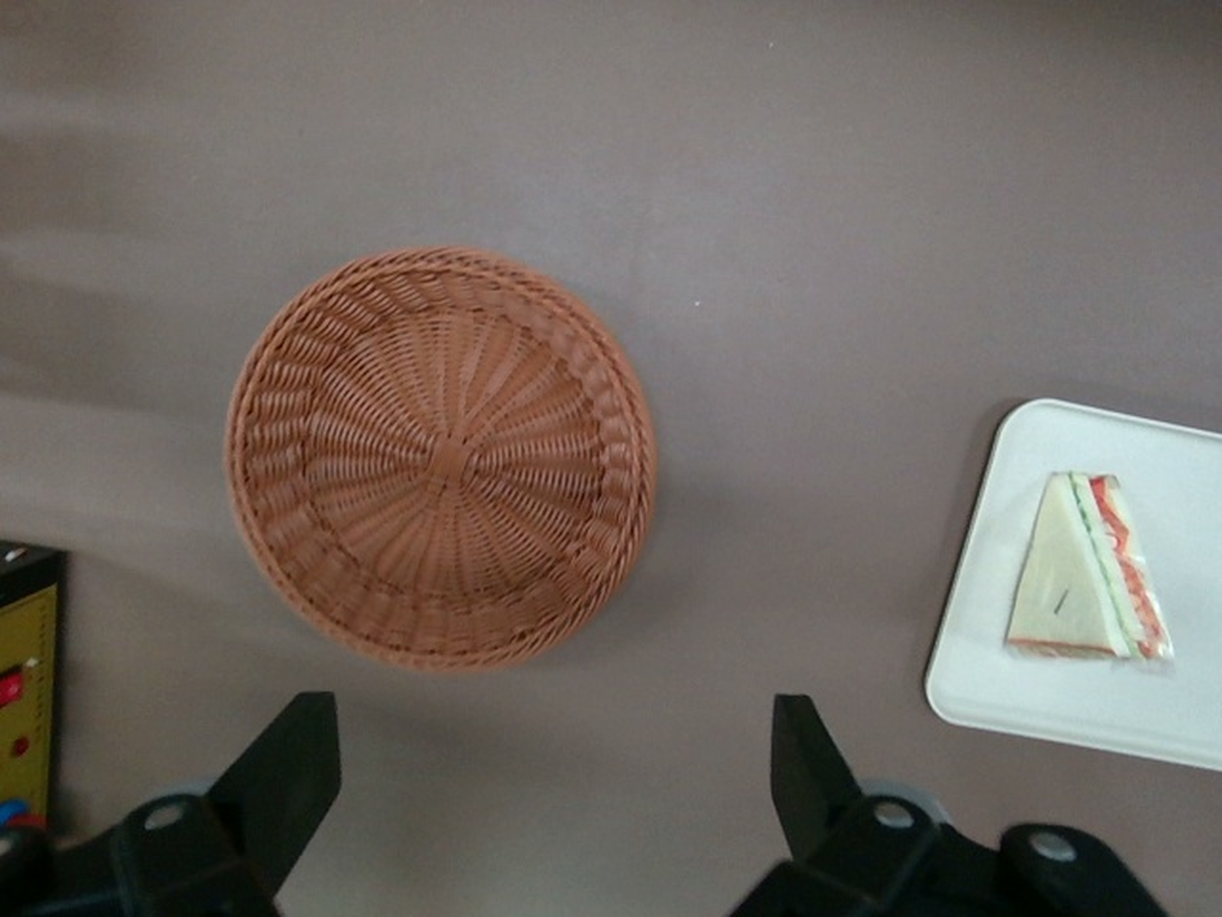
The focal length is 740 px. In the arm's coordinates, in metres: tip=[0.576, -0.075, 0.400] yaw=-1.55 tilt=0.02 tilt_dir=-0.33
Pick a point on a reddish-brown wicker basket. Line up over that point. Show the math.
Reddish-brown wicker basket: pixel (443, 453)
Spot straight below the gripper: (592, 463)
Gap right in the picture ≈ -0.110 m
Gap up in the picture ≈ 0.009 m
Picture right, in the arm's axes = (cos(yaw), sin(yaw)) = (cos(-1.55), sin(-1.55)) = (0.021, -1.000)
Picture up, in the arm's axes = (-sin(yaw), cos(yaw)) = (1.000, 0.021)
Move = gap right × picture right + gap up × picture up = -0.110 × (0.021, -1.000) + 0.009 × (1.000, 0.021) = (0.007, 0.110) m
New position = tip + move = (0.576, -0.075) + (0.007, 0.110) = (0.583, 0.035) m
Length of the move = √(0.007² + 0.110²) = 0.110 m
Lined up to begin with (within 0.02 m)? 0.110 ≥ 0.02, so no
